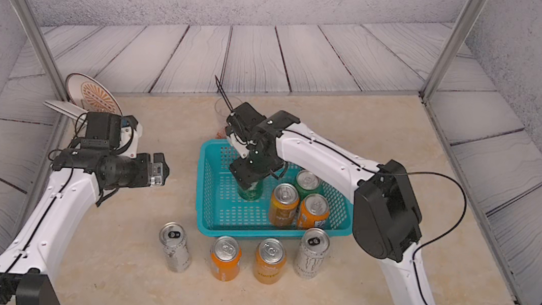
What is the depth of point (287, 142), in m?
0.668
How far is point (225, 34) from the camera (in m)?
1.098
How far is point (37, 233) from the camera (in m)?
0.476
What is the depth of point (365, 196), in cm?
53.7
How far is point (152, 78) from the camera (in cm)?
122.7
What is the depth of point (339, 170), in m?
0.594
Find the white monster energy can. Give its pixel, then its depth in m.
(312, 250), 0.765 m
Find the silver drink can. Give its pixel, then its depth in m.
(172, 235), 0.779 m
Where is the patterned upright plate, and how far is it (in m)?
(83, 91), 1.059 m
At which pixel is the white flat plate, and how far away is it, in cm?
(65, 110), 92.0 cm
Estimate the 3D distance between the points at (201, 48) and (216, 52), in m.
0.047
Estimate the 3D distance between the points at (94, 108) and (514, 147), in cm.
107.6
